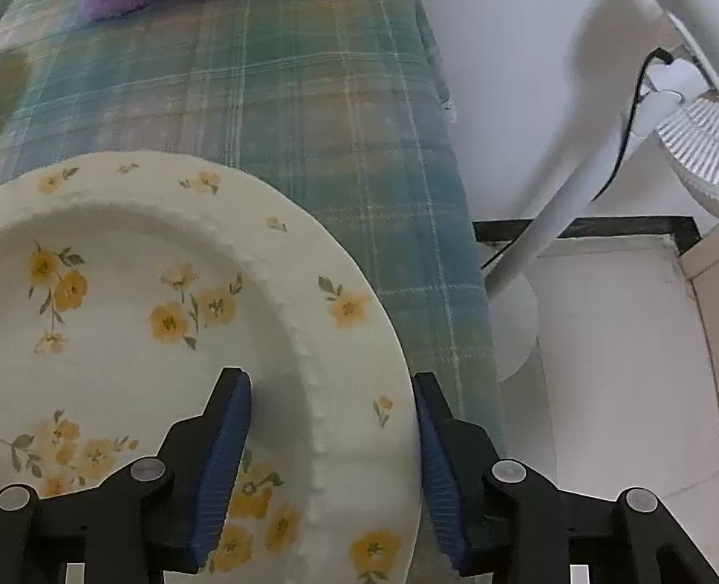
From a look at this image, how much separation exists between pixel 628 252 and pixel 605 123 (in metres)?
0.507

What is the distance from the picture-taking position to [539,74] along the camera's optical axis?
0.498 metres

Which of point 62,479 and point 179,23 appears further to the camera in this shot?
point 179,23

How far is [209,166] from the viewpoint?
0.140 metres

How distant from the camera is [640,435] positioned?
0.838 metres

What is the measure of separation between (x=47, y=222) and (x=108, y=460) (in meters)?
0.083

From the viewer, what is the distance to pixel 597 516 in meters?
0.071

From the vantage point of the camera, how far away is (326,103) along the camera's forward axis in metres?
0.188

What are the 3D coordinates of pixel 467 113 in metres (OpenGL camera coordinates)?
(0.147, 0.236, -0.568)

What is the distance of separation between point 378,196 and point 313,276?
0.204 ft

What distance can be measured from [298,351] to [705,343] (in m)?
1.197

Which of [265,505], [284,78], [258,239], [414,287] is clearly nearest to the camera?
[265,505]

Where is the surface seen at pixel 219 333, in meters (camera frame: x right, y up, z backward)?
(-0.041, -0.013, -0.130)

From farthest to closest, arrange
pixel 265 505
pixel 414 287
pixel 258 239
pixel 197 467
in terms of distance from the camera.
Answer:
pixel 414 287 > pixel 258 239 > pixel 265 505 > pixel 197 467

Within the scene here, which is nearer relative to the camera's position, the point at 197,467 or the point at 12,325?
the point at 197,467

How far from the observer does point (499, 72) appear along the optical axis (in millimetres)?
495

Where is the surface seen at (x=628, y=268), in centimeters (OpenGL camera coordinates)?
(65.0, 4.7, -96.6)

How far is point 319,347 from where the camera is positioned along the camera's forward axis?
113 millimetres

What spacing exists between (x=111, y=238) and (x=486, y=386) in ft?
0.443

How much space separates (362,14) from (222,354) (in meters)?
0.190

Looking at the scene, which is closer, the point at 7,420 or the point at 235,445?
the point at 235,445

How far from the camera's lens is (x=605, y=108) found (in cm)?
55.9

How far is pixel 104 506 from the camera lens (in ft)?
0.208
